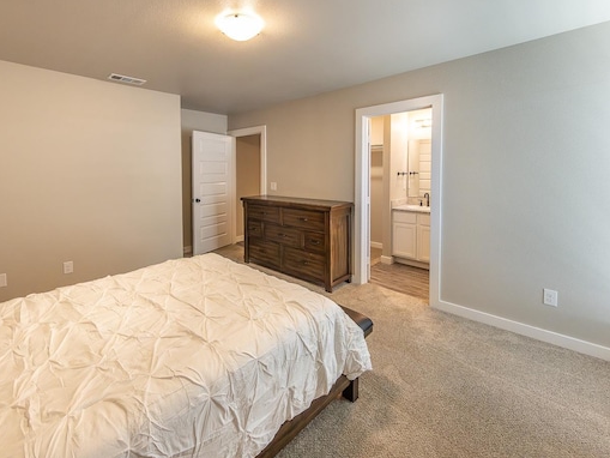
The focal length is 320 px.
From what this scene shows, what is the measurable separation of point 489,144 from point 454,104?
0.49 metres

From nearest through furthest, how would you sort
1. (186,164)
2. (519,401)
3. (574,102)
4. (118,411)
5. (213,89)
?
(118,411)
(519,401)
(574,102)
(213,89)
(186,164)

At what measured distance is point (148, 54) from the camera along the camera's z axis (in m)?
2.68

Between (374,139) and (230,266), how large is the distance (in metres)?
4.15

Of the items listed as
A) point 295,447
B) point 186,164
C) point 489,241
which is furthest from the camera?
point 186,164

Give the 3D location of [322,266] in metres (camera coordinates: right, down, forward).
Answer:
(0.19, 0.44, 3.76)

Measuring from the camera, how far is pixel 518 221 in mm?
2886

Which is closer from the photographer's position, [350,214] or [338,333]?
[338,333]

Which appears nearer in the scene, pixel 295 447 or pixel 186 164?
pixel 295 447

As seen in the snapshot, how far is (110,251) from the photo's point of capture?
11.7ft

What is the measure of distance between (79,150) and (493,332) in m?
4.39

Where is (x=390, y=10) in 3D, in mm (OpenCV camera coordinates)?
(535, -1406, 2125)

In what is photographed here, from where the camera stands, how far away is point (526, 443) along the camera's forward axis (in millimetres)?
1747

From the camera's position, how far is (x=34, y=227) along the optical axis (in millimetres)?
2976

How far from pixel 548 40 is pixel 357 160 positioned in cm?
184

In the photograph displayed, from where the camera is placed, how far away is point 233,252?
209 inches

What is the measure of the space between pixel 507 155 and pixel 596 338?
5.05 feet

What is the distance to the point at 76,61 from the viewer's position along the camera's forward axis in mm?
2787

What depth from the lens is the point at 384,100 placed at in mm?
3546

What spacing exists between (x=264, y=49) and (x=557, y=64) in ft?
7.40

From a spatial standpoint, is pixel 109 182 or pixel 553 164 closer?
pixel 553 164

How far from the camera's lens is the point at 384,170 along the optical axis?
4.99 meters

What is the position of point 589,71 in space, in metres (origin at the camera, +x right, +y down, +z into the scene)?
(2.03, -1.14, 2.52)
